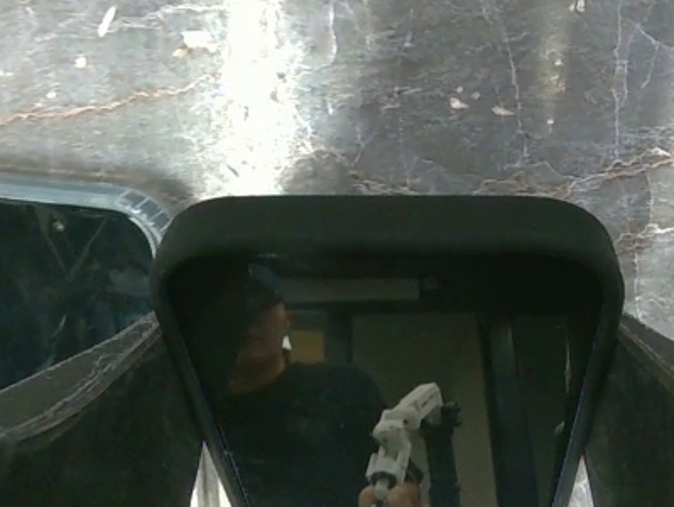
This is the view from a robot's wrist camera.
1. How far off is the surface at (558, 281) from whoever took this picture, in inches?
3.9 in
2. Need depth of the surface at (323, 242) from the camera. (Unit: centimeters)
10.1 cm
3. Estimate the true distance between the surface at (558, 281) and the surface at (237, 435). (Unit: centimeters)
6.9 cm
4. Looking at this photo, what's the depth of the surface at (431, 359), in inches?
4.6 in
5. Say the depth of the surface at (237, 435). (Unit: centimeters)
13.2 cm
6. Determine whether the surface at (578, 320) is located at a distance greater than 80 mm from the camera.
Yes
